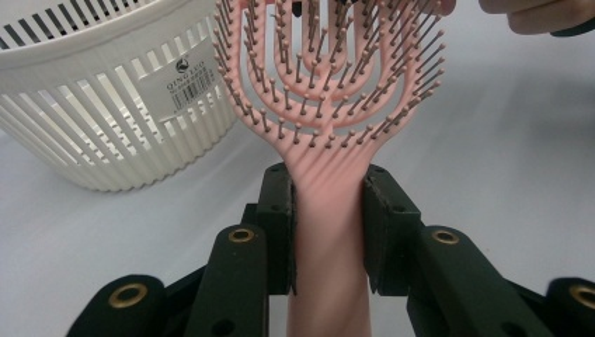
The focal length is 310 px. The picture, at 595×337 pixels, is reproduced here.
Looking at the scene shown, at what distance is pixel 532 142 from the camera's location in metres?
0.208

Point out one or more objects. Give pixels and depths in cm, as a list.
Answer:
- handle (330, 232): 8.9 cm
- basket (105, 127): 15.3 cm

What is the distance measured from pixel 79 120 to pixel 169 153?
2.01 inches

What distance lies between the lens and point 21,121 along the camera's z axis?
145mm

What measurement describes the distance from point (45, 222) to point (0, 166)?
7.7 cm

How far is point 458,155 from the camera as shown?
8.07 inches

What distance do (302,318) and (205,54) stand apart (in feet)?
0.483

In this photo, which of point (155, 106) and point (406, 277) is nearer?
point (406, 277)

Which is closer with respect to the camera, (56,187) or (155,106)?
(155,106)

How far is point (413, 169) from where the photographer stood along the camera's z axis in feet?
0.656

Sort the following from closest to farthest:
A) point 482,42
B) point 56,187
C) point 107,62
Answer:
1. point 107,62
2. point 56,187
3. point 482,42

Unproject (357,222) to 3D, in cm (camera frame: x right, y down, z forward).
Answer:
(1.8, 1.6, 9.2)

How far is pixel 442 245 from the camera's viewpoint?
6.9 centimetres

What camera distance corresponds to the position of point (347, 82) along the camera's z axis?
87 mm

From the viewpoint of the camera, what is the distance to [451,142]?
213 mm

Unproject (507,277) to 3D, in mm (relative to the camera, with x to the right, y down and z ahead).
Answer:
(106, 55, 153)

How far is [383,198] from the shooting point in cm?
8.2

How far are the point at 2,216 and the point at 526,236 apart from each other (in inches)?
12.43
